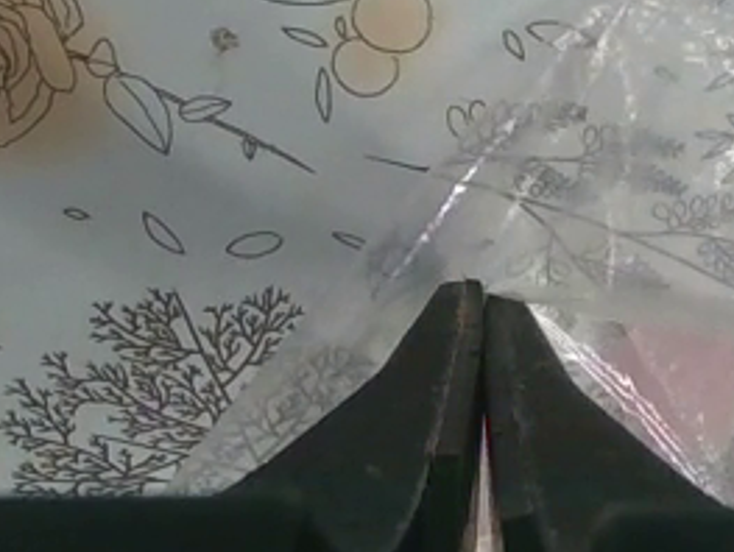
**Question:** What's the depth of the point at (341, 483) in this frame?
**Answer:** Around 83 mm.

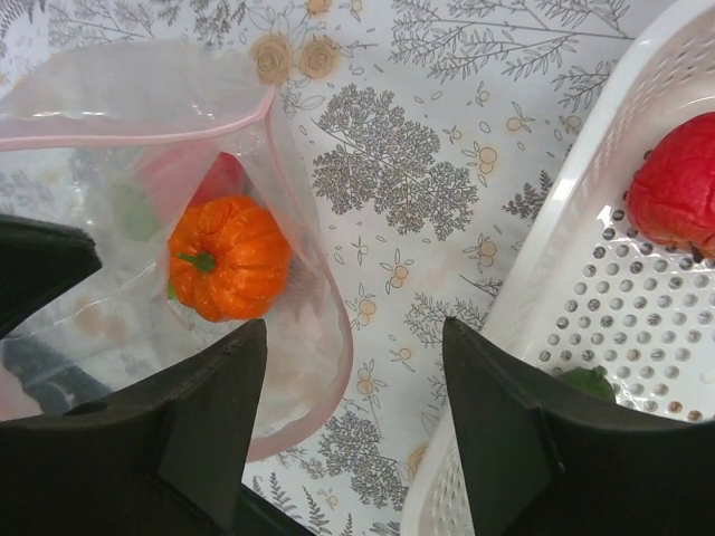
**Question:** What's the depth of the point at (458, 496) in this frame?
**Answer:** Around 283 mm.

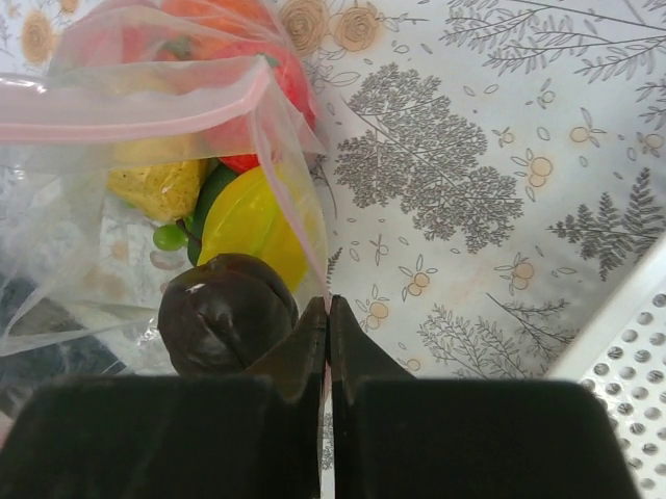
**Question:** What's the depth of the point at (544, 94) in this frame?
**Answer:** Around 221 mm.

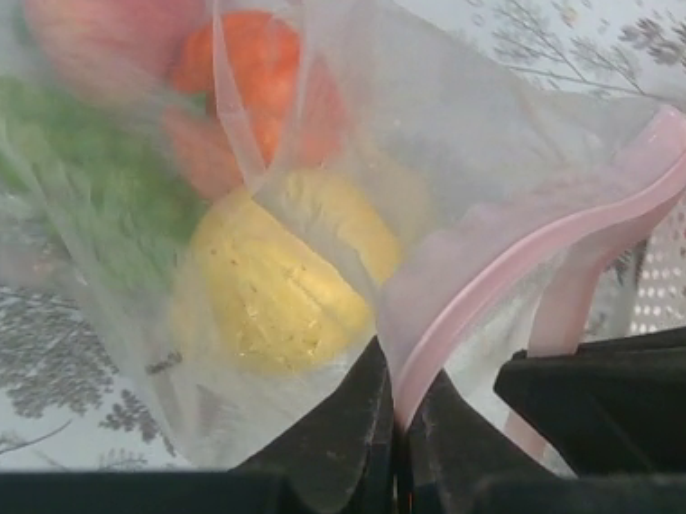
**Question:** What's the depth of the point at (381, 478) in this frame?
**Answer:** Around 76 mm.

